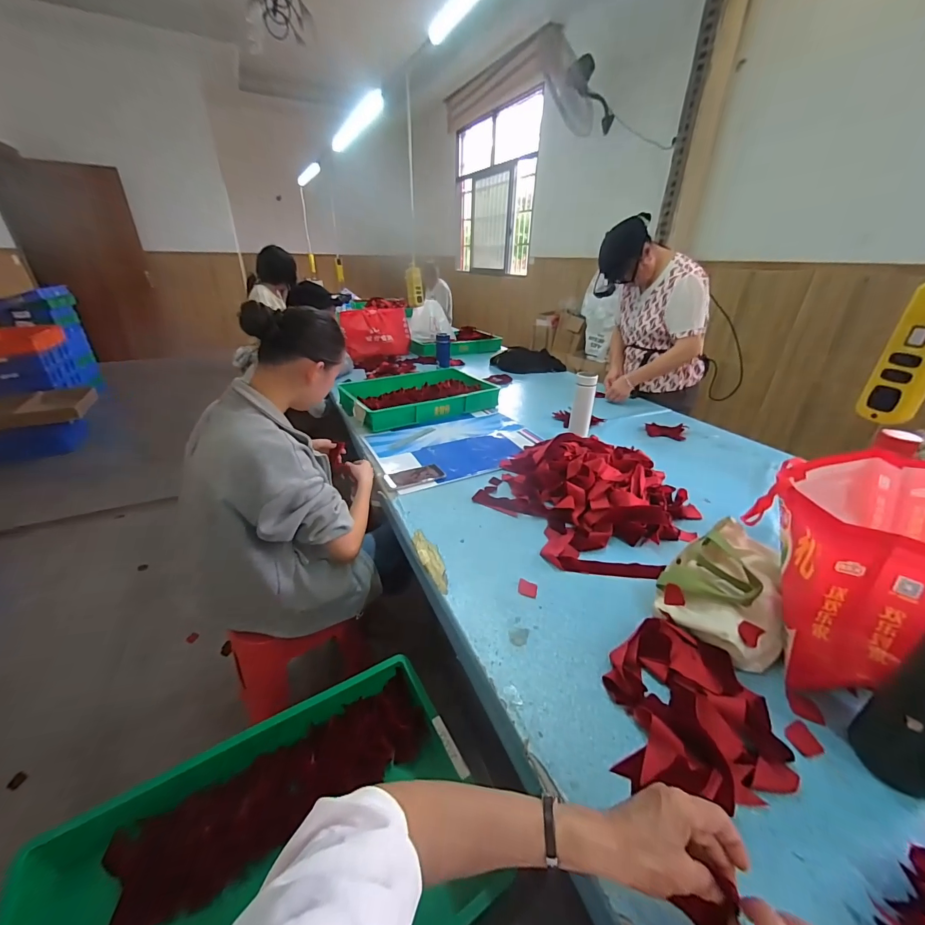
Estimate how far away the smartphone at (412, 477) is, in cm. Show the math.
Opposite edges: (391, 482), (442, 471)
Physical size parallel to the image plane ~ 14.2 cm
Size in pixels = sqrt((442 - 391)**2 + (482 - 471)**2) = 52 px
Focal length ~ 390 px
Distance = focal length * physical size / size in pixels = 390 * 14.2 / 52 = 106.5 cm
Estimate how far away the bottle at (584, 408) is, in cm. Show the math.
Opposite edges: (588, 372), (577, 435)
Physical size parallel to the image plane ~ 20.7 cm
Size in pixels = sqrt((588 - 577)**2 + (435 - 372)**2) = 64 px
Distance = focal length * physical size / size in pixels = 390 * 20.7 / 64 = 126.1 cm
